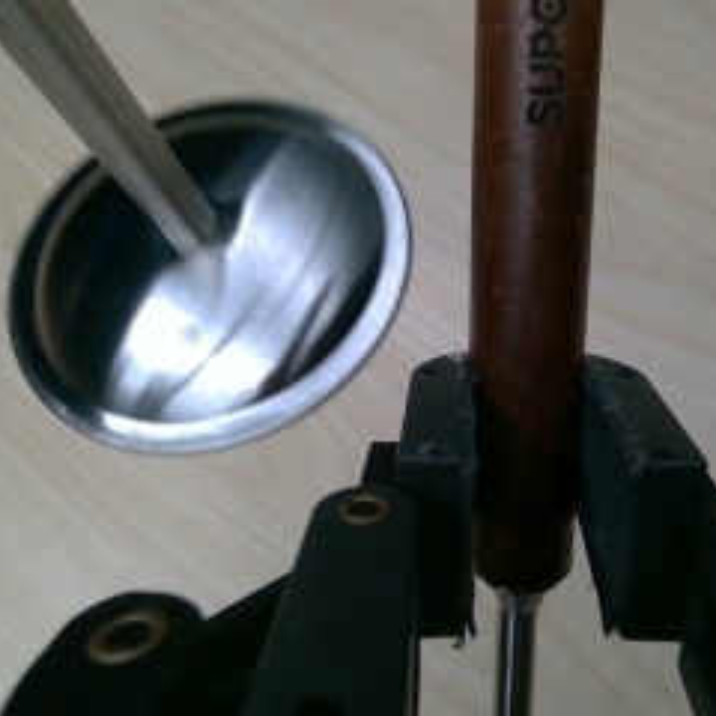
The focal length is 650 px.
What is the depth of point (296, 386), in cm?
21.6
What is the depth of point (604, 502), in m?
0.08
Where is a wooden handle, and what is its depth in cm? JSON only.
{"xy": [535, 34], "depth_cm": 7.4}
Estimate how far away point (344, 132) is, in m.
0.25
